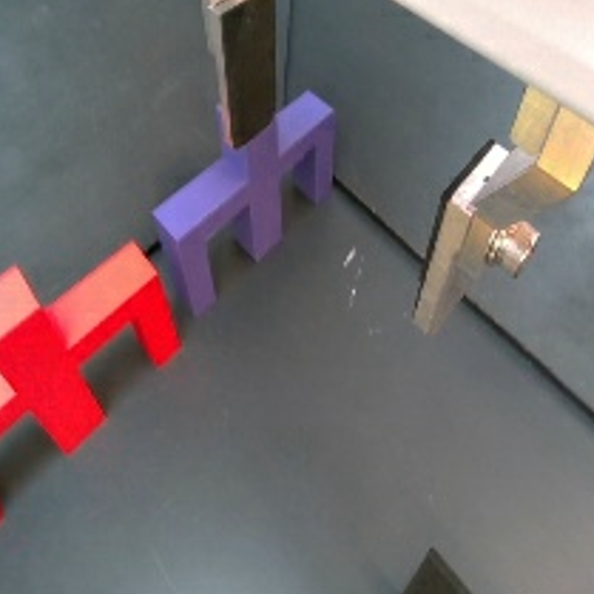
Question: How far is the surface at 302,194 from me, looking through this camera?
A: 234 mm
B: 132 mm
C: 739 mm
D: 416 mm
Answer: D

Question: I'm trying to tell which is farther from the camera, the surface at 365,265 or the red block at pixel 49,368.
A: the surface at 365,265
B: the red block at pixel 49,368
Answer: A

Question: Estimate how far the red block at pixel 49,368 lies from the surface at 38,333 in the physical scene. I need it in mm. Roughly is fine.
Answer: 23 mm

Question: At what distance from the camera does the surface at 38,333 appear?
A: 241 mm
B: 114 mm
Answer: A

